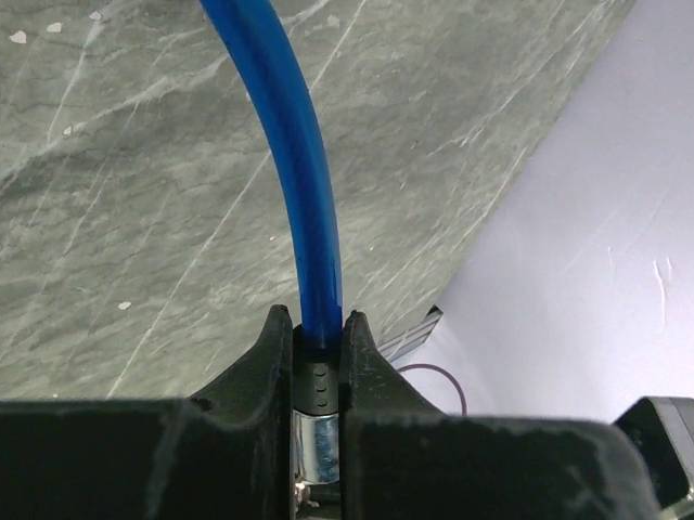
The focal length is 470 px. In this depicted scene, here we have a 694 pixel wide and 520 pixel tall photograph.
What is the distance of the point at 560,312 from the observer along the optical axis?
635 mm

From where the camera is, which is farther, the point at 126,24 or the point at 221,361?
the point at 221,361

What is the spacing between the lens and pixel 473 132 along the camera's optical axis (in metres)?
0.41

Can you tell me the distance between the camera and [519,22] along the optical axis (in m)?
0.34

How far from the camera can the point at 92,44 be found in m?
0.16

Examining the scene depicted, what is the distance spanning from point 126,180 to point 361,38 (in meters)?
0.14

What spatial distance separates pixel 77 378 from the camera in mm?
266

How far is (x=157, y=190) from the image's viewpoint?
0.718ft

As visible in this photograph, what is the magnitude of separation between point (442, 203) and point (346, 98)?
22.7cm

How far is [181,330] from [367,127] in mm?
178

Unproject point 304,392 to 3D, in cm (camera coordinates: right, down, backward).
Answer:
(-1.1, 3.4, -12.0)

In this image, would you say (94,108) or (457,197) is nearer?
(94,108)

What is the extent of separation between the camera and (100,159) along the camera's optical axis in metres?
0.19

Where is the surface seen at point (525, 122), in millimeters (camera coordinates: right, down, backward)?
(182, -140, -478)

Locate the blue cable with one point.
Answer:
[306, 161]

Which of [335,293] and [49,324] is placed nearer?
[335,293]

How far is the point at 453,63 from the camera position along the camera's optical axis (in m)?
0.32

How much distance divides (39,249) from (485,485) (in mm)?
217
